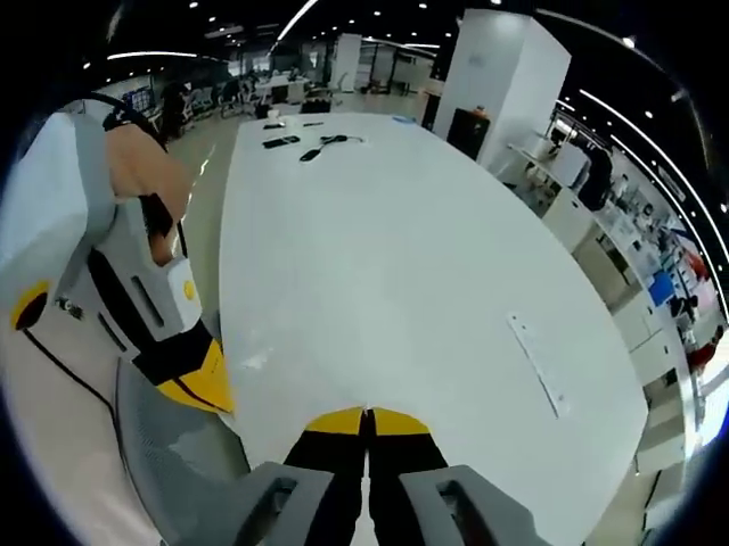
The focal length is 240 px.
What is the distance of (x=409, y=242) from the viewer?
576 mm

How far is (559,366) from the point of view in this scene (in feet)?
1.392

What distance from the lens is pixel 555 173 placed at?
1.547 meters

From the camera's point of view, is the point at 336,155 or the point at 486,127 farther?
the point at 486,127

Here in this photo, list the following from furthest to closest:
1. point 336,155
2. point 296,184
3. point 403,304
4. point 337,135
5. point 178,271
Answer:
point 337,135, point 336,155, point 296,184, point 403,304, point 178,271

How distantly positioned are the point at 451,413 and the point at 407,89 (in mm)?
6636

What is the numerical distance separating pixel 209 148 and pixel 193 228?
2306 millimetres

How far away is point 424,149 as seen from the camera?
102.3 centimetres

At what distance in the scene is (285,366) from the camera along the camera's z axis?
36.5 cm

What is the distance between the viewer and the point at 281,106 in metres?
3.560

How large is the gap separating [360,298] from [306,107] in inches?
174.14

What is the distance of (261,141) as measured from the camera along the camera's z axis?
88.8 cm

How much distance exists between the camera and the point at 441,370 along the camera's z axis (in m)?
0.399

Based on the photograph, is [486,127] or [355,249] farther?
[486,127]

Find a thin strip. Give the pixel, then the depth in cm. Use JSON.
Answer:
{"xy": [537, 364], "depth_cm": 42.4}

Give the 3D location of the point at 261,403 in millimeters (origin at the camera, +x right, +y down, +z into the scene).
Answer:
(-162, 172, 324)

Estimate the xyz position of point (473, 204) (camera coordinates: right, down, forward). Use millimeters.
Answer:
(384, -319, 756)

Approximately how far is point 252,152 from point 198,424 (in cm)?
98.7
